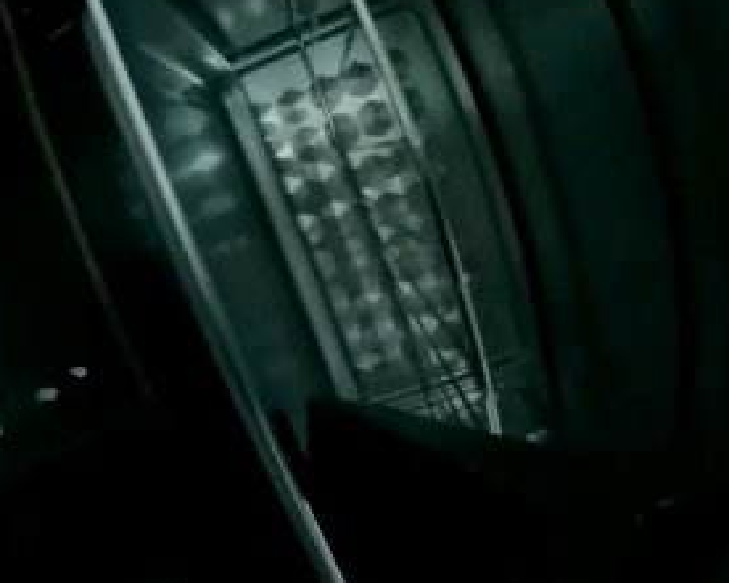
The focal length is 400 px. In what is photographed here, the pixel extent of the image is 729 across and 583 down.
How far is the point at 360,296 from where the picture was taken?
25.4cm

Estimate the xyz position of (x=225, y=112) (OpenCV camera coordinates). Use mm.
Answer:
(-72, -98, 193)

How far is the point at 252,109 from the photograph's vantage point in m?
0.204

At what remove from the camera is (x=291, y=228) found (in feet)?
0.764

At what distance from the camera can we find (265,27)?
0.557ft

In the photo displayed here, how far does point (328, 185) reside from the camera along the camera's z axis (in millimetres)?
229

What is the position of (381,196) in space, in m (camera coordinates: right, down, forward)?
(0.011, -0.055, 0.234)

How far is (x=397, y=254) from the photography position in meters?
0.247

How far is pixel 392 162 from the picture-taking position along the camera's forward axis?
22.7 centimetres

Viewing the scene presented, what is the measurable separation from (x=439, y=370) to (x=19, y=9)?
11.58 inches

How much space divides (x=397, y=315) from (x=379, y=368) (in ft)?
0.126

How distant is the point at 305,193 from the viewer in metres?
0.228

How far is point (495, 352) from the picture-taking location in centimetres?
34.4

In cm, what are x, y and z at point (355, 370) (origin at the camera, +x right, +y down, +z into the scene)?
(-0.5, 5.2, 26.9)
